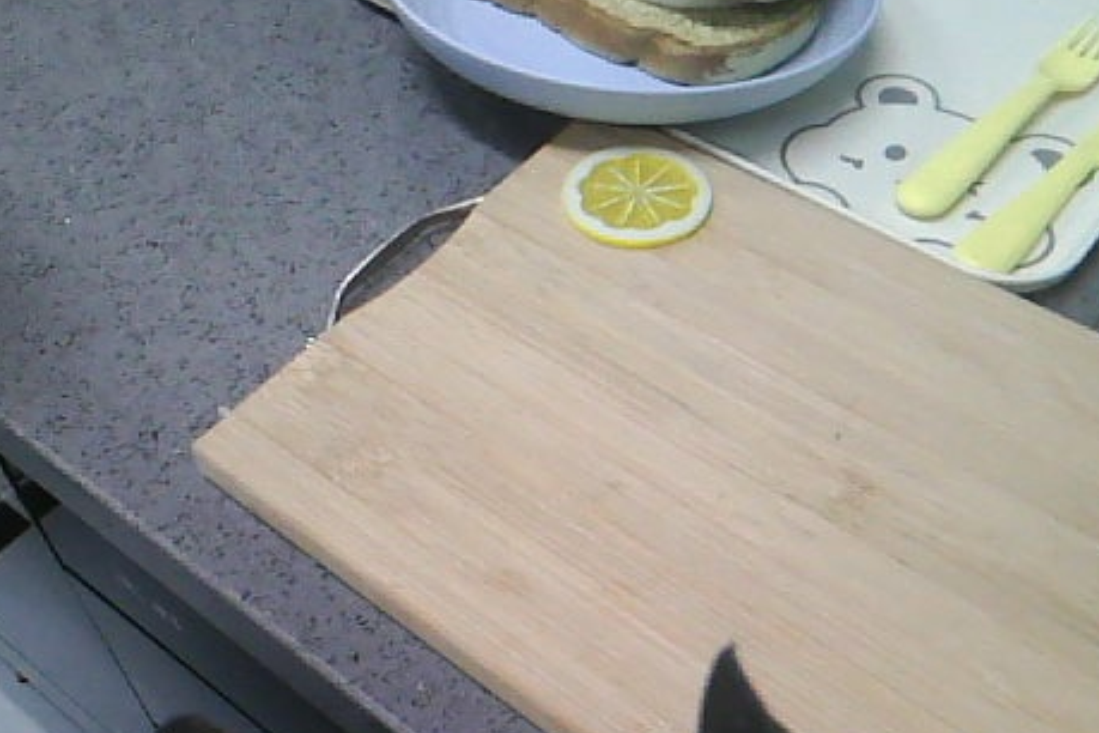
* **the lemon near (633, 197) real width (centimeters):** 5.7
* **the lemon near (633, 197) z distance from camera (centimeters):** 46.7
